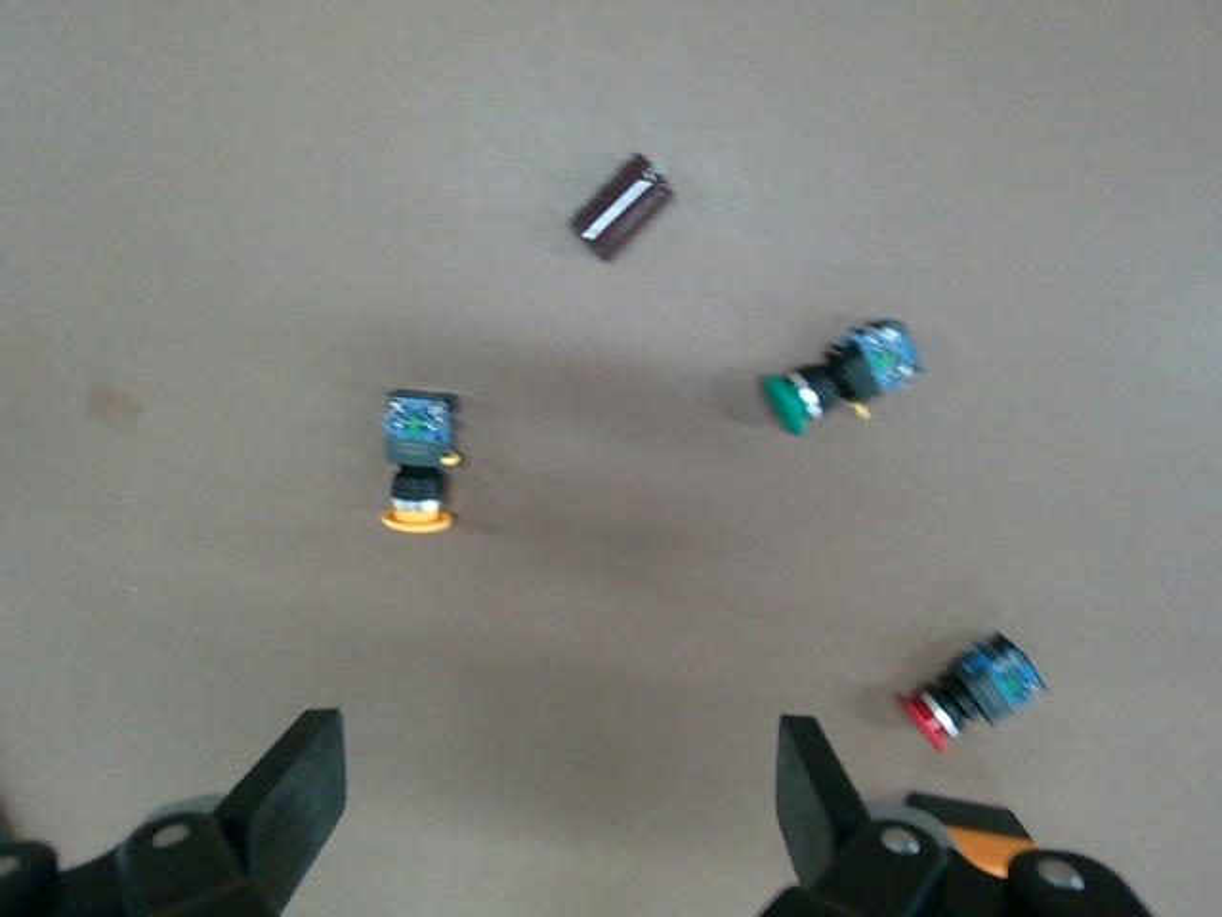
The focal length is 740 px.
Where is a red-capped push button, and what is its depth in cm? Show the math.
Location: (972, 688)
Endpoints: (920, 732), (1026, 657)
Size in pixels = √((1026 − 920)² + (732 − 657)²) = 130 px
True size ≈ 7.9 cm
Distance = focal length × true size ÷ size in pixels = 740 × 7.9 ÷ 130 = 45.0 cm
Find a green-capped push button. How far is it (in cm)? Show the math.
Location: (839, 379)
Endpoints: (777, 418), (914, 342)
Size in pixels = √((914 − 777)² + (418 − 342)²) = 157 px
True size ≈ 8.4 cm
Distance = focal length × true size ÷ size in pixels = 740 × 8.4 ÷ 157 = 39.6 cm
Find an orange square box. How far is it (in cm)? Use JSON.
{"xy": [984, 841], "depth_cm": 47.2}
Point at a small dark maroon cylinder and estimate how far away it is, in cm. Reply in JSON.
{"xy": [623, 205], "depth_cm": 38.0}
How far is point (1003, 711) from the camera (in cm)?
45.1
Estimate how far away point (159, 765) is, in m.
0.497
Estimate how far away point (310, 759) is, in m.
0.134
